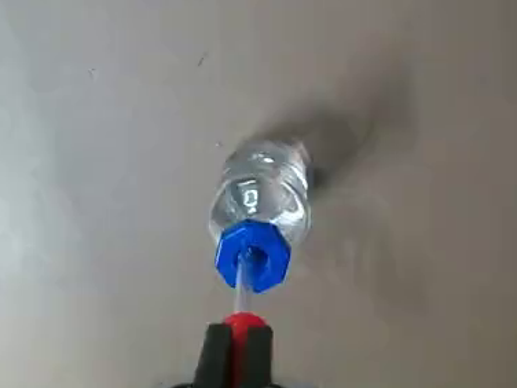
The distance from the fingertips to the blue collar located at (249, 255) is 9.0 centimetres.
